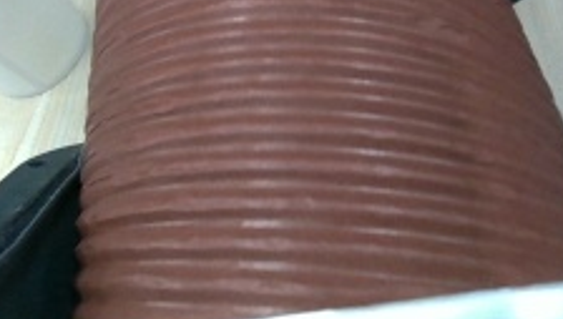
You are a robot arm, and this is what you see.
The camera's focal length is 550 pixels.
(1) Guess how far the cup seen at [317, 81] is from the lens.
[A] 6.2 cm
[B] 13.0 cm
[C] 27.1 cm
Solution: [A] 6.2 cm
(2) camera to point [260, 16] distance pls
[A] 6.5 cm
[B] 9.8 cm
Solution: [A] 6.5 cm
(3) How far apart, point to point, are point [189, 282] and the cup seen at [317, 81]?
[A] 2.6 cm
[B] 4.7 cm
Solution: [A] 2.6 cm
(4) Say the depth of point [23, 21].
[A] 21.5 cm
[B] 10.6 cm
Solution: [A] 21.5 cm
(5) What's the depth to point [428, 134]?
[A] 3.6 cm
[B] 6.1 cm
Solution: [B] 6.1 cm
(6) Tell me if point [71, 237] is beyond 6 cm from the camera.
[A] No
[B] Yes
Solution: [B] Yes
